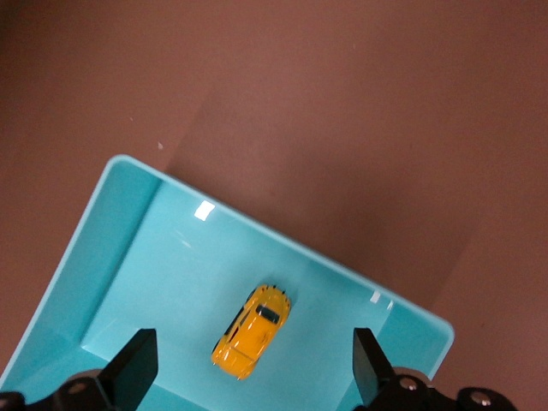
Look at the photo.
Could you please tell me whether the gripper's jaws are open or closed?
The gripper's jaws are open.
From where this photo was taken, how far away is the car at (253, 330) in centimetres? A rough figure will do. Digits only.
32
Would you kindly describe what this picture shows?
A small yellow-orange toy car sits in a light blue bin on a reddish-brown surface, with two black gripper jaws at the bottom edge.
Where along the depth axis is the bin floor at (128, 256), counting from the camera in centimetres? A rough figure will do. Digits only.
35
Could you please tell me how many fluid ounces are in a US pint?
16 US fluid ounces
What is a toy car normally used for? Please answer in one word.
Playing
If I drew a straight line from the car at (253, 330) to the surface at (59, 384), how long would it be in centimetres? A rough figure will do. Digits only.
19
